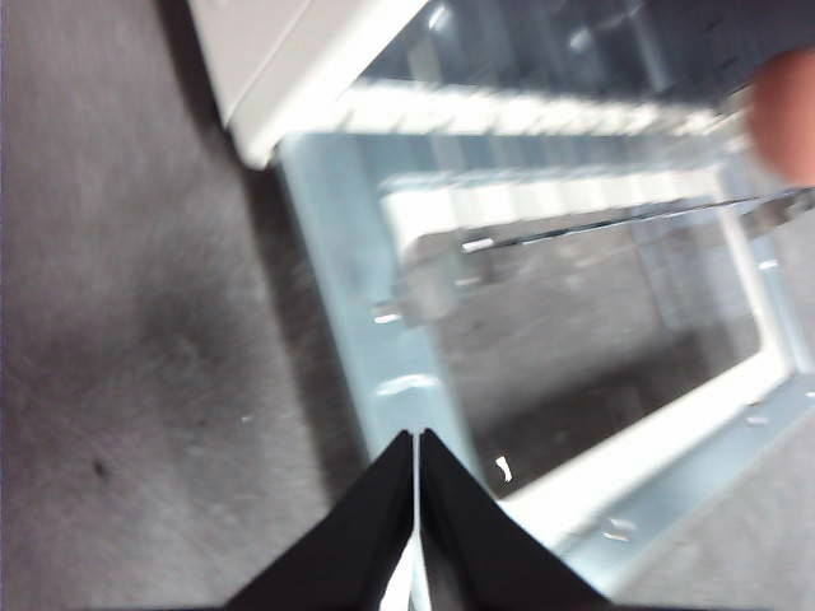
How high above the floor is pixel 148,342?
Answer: 0 mm
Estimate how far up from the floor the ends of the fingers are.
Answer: 78 mm
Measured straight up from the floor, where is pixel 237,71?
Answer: 45 mm
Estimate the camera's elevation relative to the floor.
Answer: 180 mm
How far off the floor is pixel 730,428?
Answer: 40 mm
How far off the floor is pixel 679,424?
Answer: 39 mm
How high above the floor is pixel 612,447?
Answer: 38 mm
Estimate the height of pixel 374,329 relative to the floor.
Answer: 41 mm
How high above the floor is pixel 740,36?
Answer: 68 mm
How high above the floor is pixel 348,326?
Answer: 41 mm
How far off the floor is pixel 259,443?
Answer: 0 mm
